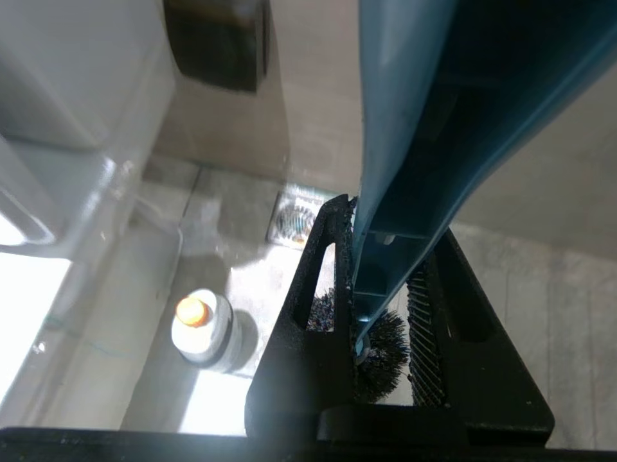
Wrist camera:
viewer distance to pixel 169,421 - 66cm
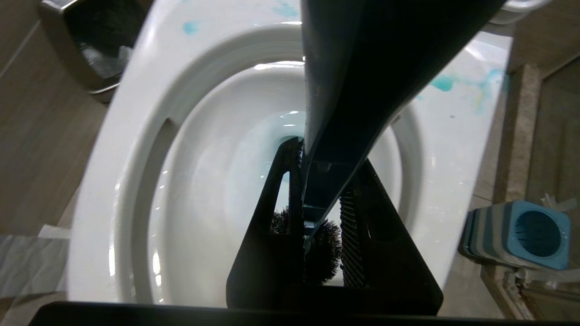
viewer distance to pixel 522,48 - 67cm
